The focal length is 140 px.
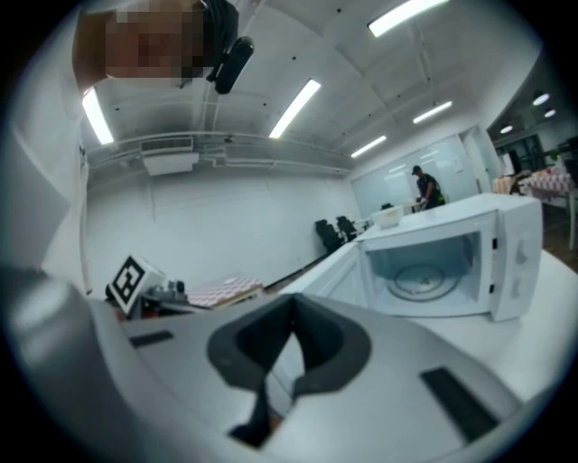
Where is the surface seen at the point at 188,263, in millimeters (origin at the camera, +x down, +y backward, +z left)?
(693, -2176, 1971)

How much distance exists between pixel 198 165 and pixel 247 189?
4.281ft

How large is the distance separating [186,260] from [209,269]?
1.542 ft

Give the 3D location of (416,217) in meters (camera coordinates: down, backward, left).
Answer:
(-0.031, -0.343, -0.398)

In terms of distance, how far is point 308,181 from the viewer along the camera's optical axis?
432.4cm

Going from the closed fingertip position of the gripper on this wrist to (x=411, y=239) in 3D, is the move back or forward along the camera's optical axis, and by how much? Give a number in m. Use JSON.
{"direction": "forward", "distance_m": 0.144}

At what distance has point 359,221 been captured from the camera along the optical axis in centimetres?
360.1

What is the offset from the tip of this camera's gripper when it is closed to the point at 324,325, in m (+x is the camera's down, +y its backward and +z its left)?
(0.002, 0.040, -0.026)

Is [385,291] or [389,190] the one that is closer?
[385,291]

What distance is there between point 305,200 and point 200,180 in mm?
2867

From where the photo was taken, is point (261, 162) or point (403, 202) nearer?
point (261, 162)

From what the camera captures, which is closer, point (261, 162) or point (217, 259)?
point (217, 259)

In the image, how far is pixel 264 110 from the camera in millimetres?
2443

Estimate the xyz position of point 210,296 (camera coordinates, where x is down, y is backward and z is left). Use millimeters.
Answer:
(613, -1029, 721)

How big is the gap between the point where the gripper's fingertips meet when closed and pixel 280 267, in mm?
3179

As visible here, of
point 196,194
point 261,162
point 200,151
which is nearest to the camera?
point 200,151

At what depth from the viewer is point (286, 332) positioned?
3.44 inches

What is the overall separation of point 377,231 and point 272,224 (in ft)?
9.923

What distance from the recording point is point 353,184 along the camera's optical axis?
538.0cm

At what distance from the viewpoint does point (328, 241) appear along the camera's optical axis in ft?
10.349

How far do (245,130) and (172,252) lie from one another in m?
3.178

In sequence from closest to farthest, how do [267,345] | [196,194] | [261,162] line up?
1. [267,345]
2. [196,194]
3. [261,162]

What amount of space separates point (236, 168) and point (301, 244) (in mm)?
2591

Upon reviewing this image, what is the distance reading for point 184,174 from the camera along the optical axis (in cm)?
243.9

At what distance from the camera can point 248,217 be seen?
9.965 ft

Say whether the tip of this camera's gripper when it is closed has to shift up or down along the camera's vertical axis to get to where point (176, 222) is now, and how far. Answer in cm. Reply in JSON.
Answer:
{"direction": "up", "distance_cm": 15.6}

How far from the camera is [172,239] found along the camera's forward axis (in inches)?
83.06
